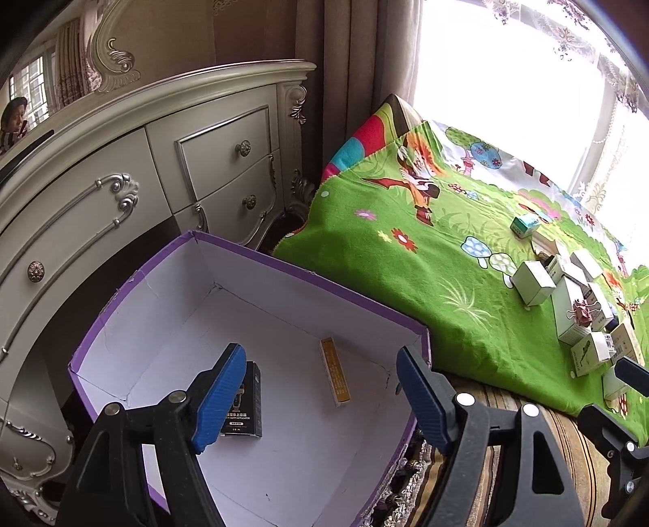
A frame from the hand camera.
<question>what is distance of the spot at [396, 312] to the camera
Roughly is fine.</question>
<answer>21 centimetres</answer>
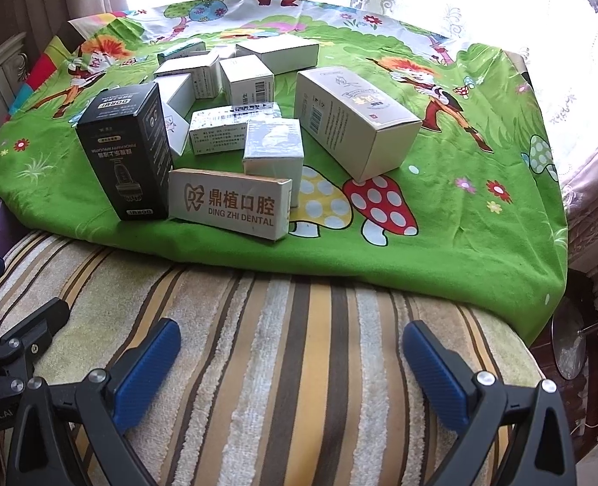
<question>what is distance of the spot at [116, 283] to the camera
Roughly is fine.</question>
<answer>12 centimetres</answer>
